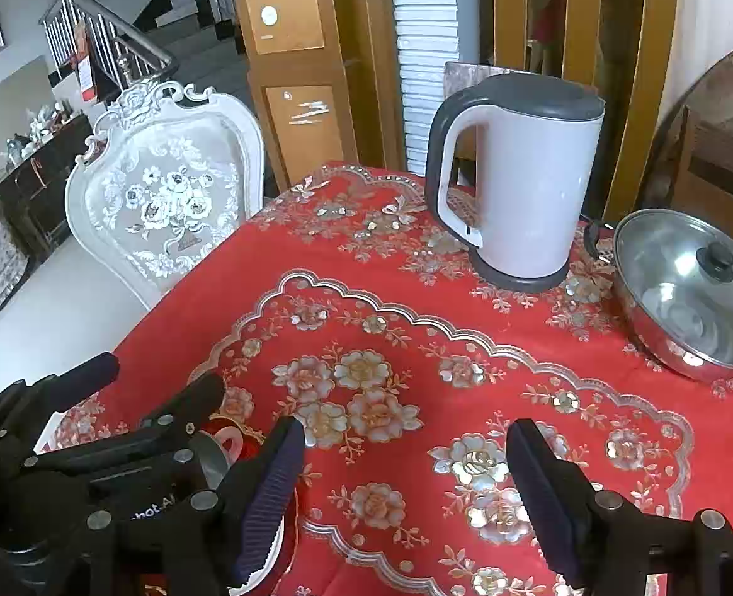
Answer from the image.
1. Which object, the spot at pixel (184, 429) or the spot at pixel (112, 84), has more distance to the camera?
the spot at pixel (112, 84)
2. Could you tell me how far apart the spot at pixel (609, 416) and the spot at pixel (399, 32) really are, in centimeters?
102.4 cm
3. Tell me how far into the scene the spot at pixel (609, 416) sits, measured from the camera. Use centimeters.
33.2 cm
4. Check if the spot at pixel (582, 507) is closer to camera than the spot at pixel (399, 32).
yes
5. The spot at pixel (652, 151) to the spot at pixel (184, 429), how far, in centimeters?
111.3 cm
